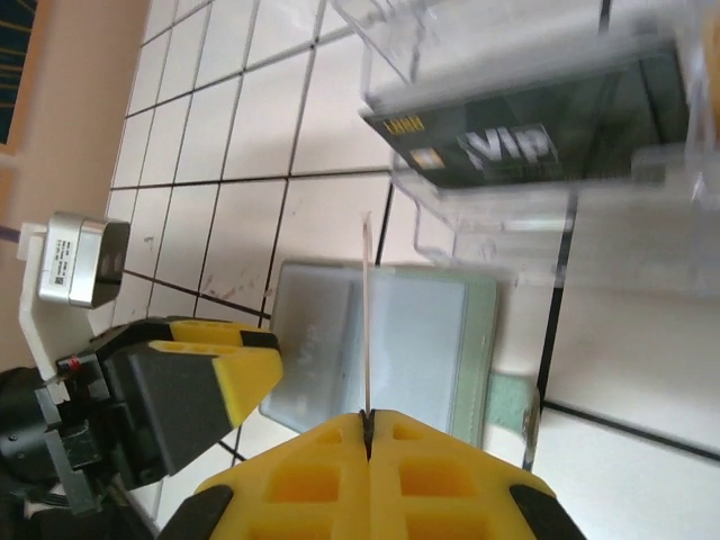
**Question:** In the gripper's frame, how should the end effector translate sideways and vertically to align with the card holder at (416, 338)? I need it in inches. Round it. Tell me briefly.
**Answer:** Shift 1 inch right and 2 inches down.

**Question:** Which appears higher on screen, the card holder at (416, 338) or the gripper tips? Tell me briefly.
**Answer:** In the frame, the card holder at (416, 338) appears higher than the gripper tips.

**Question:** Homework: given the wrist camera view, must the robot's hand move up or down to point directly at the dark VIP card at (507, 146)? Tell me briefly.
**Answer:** In the picture, up.

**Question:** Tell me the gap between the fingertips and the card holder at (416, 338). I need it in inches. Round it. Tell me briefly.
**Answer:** It's 5 inches.

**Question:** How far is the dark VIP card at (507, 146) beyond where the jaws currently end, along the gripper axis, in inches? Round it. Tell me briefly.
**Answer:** 3 inches ahead.

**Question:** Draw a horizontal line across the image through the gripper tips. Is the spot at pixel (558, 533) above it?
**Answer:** No.

